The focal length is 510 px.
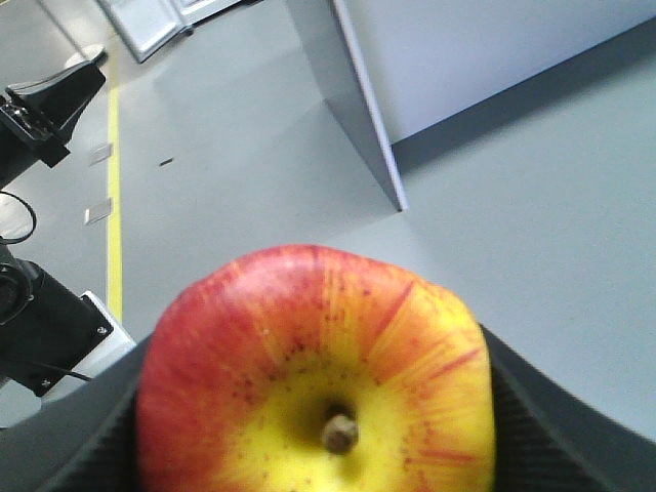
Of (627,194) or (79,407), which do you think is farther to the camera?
(627,194)

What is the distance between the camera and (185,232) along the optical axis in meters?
1.86

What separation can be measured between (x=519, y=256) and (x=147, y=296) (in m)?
1.18

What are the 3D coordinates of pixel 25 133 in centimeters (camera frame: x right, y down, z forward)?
(-20.9, -6.5, 35.0)

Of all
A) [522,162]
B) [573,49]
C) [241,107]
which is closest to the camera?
[522,162]

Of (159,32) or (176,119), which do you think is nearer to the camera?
(176,119)

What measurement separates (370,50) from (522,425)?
4.537 feet

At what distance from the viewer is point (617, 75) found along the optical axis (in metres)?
1.70

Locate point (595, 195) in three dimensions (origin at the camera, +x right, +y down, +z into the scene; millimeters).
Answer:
(735, -91, 1405)

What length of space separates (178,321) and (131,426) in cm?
1.8

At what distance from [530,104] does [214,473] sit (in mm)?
1855

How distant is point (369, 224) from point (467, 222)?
30.1 cm

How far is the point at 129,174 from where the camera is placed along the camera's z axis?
2249 millimetres

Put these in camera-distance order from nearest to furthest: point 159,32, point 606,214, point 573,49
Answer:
point 606,214 → point 573,49 → point 159,32

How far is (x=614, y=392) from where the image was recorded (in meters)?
1.06

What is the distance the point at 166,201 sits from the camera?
2029 mm

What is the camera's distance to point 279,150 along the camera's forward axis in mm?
2012

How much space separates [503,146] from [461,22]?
410 millimetres

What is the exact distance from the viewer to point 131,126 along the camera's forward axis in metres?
2.55

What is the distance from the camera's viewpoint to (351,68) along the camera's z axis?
1277 millimetres

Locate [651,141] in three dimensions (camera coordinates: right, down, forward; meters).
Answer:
(0.930, -0.249, 1.468)

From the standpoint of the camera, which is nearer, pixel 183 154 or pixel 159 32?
pixel 183 154

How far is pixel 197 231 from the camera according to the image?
184.6 cm
